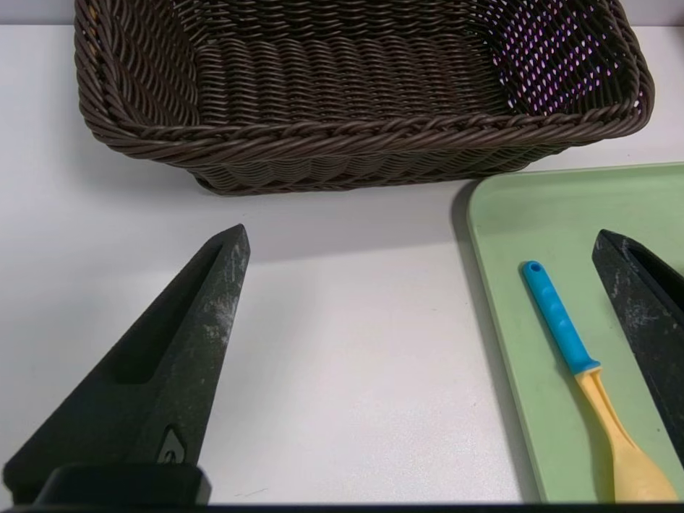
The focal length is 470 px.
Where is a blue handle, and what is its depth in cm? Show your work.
Location: (546, 297)
Edge pixels: (525, 265), (586, 370)
Apparent span = √((586 - 525)² + (370 - 265)²) = 121 px
Actual span ≈ 7.4 cm
Depth = focal length · actual span / apparent span = 470 · 7.4 / 121 = 28.7 cm
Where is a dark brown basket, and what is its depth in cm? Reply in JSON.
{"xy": [279, 91], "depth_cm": 33.9}
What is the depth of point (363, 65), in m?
0.363
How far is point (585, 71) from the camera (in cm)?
29.7
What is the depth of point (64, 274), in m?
0.275
